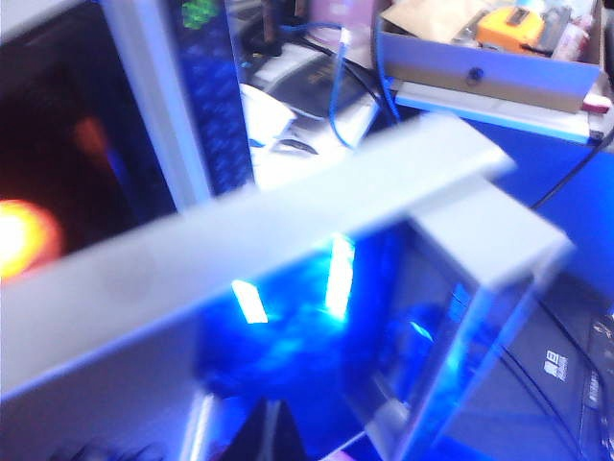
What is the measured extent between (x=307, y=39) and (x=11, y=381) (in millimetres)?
676

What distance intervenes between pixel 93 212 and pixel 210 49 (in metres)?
0.162

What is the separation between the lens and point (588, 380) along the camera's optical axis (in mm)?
619

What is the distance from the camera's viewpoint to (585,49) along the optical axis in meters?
0.630

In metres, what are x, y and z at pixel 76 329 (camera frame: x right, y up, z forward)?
(-0.054, -0.022, 0.100)

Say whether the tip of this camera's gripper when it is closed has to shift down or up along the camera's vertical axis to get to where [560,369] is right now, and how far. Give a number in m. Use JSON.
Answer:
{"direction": "down", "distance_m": 0.160}

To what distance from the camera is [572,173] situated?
2.014ft

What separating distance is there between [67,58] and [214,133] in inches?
5.31

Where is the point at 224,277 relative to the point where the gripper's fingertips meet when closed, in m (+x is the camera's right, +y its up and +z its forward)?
(-0.013, 0.027, 0.013)

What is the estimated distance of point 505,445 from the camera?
0.567 metres

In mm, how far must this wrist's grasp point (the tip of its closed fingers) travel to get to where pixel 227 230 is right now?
46

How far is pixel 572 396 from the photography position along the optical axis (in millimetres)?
605

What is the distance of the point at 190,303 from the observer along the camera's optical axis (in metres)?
0.104

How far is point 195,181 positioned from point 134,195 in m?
0.050

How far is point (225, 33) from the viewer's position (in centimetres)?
33.6

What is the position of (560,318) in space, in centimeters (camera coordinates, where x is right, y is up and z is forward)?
(38.2, -13.5, 68.2)

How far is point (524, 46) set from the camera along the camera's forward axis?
618 millimetres

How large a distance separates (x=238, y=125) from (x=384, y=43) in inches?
13.61

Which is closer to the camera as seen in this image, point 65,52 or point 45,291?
point 45,291

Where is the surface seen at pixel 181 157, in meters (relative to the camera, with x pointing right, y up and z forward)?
(-0.102, 0.057, 0.334)

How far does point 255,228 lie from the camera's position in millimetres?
117

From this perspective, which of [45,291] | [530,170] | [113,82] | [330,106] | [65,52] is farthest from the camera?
[530,170]

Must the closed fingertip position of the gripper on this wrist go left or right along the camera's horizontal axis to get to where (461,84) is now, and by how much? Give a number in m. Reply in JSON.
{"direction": "right", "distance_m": 0.224}

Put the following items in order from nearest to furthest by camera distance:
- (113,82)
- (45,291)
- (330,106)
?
(45,291), (113,82), (330,106)

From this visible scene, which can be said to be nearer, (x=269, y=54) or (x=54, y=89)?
(x=54, y=89)

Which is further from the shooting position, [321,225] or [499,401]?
[499,401]
